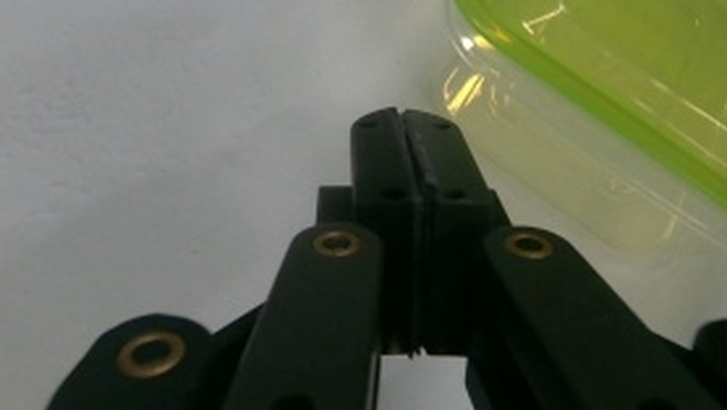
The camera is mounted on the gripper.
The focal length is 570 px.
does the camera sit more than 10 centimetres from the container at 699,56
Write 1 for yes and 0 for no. 1
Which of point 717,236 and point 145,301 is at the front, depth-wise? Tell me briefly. It's point 145,301.
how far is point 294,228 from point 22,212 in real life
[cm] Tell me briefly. Somewhere around 6.0 centimetres.
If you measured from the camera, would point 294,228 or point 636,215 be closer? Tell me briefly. Point 294,228 is closer to the camera.
